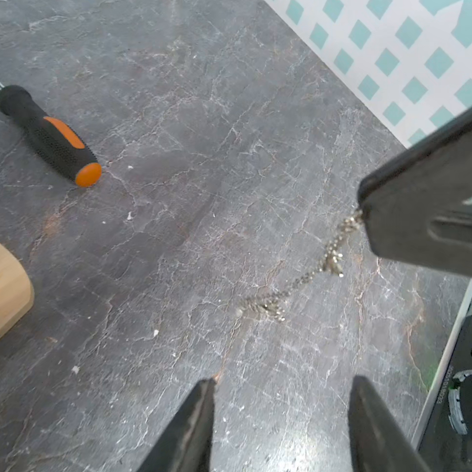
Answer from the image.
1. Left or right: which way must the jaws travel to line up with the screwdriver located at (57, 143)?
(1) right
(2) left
2
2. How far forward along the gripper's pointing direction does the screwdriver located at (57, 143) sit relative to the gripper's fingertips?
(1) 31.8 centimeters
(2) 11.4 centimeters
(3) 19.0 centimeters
3
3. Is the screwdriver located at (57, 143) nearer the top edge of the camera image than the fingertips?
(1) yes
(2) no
1
